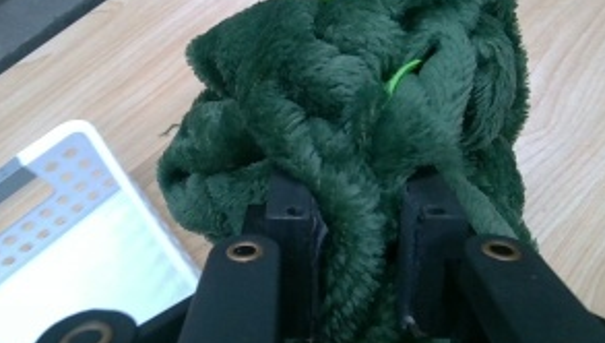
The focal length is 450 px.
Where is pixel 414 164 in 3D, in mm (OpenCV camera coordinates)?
(22, -2, 90)

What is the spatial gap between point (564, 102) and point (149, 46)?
336 mm

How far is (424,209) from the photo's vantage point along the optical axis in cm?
7.8

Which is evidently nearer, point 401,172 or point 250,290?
point 250,290

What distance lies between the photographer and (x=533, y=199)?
0.290m

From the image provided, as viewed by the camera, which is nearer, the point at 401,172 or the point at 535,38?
the point at 401,172

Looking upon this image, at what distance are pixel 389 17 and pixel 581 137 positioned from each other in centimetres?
27.9

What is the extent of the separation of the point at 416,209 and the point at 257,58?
4.3 centimetres

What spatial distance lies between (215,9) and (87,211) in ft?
0.674

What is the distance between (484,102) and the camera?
10.4cm

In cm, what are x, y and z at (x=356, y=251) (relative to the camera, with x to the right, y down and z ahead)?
(1.0, 1.5, 8.4)

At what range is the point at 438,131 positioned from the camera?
8.7 centimetres

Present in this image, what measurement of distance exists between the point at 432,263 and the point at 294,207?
0.026m

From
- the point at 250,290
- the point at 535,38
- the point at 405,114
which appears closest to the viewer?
the point at 250,290

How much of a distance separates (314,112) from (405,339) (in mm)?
47

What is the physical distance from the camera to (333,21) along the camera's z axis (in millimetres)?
84

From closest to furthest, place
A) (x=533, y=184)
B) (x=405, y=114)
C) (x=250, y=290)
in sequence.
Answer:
(x=250, y=290) < (x=405, y=114) < (x=533, y=184)

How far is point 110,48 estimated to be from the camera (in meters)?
0.395

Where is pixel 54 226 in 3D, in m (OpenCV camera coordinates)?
(-0.173, 0.038, 0.311)

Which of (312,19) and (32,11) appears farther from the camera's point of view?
(32,11)

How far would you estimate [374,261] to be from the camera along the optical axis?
84 millimetres

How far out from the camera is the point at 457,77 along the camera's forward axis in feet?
0.286

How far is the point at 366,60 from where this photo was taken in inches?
3.21
